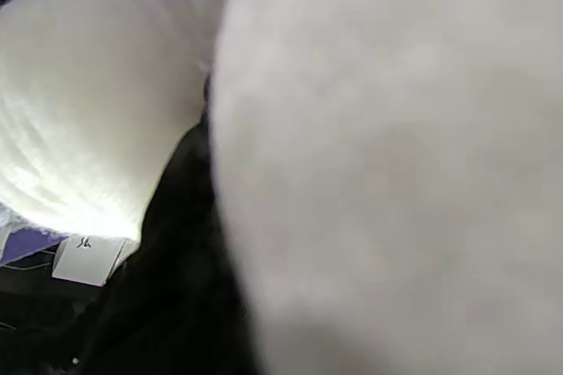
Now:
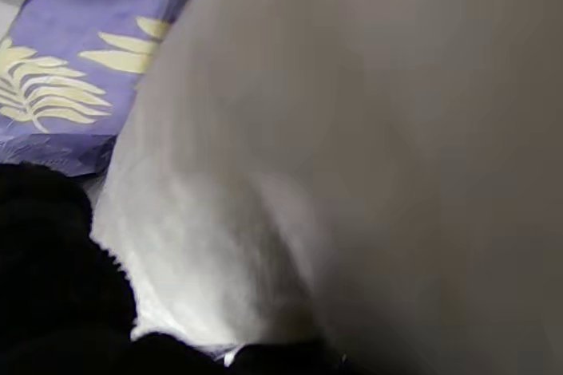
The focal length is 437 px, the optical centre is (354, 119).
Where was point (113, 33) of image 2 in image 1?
out of view
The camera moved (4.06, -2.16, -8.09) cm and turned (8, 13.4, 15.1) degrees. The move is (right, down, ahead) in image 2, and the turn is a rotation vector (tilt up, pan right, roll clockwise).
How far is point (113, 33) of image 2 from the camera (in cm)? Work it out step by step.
Match in image 1: out of view, so can't triangulate
Depth by eye ≈ 10.9 cm
